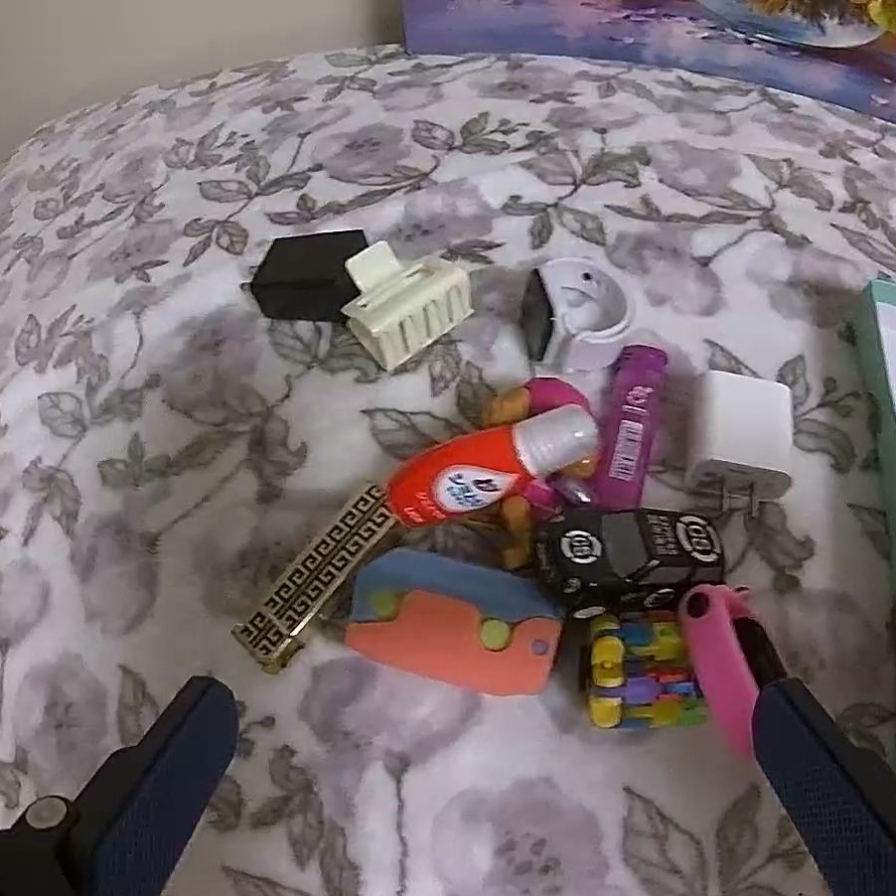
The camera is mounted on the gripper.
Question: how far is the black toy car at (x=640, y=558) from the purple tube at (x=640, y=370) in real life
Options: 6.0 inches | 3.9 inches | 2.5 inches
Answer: 3.9 inches

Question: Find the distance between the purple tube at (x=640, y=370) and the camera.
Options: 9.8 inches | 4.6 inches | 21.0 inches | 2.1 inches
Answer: 9.8 inches

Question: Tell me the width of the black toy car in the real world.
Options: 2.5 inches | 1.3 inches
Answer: 1.3 inches

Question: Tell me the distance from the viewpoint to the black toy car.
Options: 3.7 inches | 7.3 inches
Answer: 7.3 inches

